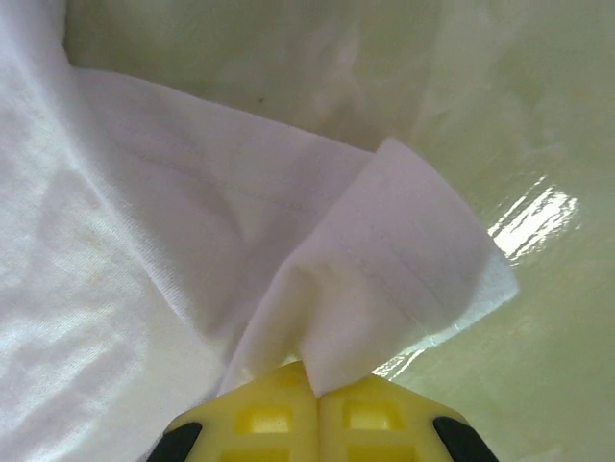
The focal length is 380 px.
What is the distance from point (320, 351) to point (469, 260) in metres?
0.038

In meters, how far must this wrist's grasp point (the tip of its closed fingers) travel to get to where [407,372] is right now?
0.035

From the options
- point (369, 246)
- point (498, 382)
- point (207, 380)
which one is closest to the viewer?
point (369, 246)

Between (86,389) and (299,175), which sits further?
(86,389)

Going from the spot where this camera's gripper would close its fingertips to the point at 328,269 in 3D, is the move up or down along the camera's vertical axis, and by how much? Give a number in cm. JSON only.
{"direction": "up", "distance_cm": 2.8}

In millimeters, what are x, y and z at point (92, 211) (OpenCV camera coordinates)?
(-68, -6, 117)

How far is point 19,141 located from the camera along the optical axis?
0.373ft

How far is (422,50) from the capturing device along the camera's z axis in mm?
88

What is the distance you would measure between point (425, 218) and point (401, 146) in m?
0.020

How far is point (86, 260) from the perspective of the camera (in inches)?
4.84

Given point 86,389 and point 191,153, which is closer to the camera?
point 191,153

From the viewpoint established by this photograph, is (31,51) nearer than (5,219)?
Yes

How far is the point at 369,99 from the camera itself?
0.305 feet

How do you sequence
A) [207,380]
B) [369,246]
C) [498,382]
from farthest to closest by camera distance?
1. [207,380]
2. [498,382]
3. [369,246]

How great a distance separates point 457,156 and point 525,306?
0.149 ft

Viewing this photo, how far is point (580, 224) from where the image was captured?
0.303 ft

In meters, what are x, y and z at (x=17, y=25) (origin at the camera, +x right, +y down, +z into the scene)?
(-0.072, -0.051, 0.091)

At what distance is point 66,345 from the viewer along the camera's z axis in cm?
13.6

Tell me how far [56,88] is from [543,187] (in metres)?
0.124

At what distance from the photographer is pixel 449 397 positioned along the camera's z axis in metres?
0.114

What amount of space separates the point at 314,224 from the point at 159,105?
5.1 centimetres

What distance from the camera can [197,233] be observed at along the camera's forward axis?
101 mm

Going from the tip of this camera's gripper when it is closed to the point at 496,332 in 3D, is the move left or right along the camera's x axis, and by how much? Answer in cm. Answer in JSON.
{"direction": "right", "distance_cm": 5.1}

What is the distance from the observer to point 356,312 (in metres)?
0.083

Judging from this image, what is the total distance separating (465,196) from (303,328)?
5.3cm

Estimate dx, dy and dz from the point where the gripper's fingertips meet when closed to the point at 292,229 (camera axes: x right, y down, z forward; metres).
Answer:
(-0.006, -0.037, 0.006)

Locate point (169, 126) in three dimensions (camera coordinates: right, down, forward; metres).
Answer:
(-0.037, -0.027, 0.097)
